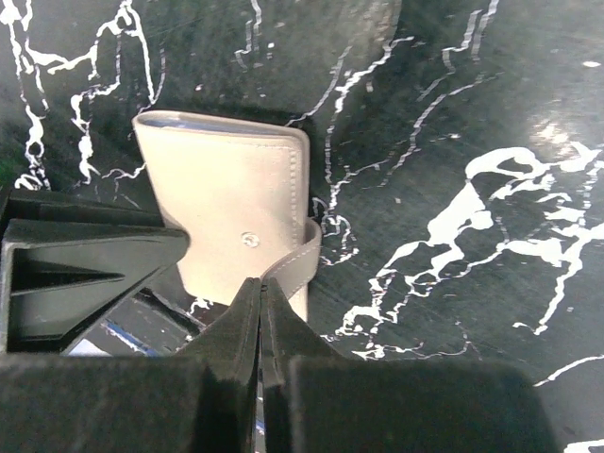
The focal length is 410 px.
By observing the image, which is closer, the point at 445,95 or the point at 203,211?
the point at 445,95

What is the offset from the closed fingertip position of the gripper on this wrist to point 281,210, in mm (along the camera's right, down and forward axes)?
(6, -27, 24)

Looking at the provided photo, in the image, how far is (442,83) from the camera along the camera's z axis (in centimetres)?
13.4

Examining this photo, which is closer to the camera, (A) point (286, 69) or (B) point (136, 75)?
(A) point (286, 69)

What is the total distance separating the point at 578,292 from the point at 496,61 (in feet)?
0.32

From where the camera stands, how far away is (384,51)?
0.13 m

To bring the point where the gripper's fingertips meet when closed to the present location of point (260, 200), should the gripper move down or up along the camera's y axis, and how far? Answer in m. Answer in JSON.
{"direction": "up", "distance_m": 0.031}

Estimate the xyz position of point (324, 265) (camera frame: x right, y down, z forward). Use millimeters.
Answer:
(10, 19, 204)

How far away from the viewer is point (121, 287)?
190 mm

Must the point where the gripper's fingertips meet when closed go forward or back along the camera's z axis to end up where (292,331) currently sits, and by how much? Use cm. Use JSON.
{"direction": "back", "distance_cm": 5.6}

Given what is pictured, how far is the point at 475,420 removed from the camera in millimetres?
32

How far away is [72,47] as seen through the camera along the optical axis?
17.2 cm

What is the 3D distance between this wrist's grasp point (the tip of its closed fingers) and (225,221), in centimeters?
4.9

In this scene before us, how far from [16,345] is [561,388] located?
9.84 inches

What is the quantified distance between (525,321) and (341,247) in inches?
3.31

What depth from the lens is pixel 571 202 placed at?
14.4 cm

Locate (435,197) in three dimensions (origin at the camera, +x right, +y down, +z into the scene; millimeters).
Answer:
(50, -11, 160)

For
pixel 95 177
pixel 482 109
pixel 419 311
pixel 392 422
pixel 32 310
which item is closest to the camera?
pixel 392 422

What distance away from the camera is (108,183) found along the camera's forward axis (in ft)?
0.73

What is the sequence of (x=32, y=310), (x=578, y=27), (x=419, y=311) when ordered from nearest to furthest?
(x=578, y=27), (x=32, y=310), (x=419, y=311)

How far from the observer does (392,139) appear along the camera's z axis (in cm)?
15.1

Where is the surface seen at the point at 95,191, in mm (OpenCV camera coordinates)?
(-121, -21, 230)

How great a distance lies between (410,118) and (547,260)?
0.249 ft

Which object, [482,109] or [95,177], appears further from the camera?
[95,177]

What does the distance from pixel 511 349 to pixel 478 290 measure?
0.04m

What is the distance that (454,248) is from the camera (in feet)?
0.56

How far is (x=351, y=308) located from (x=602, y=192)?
0.12 meters
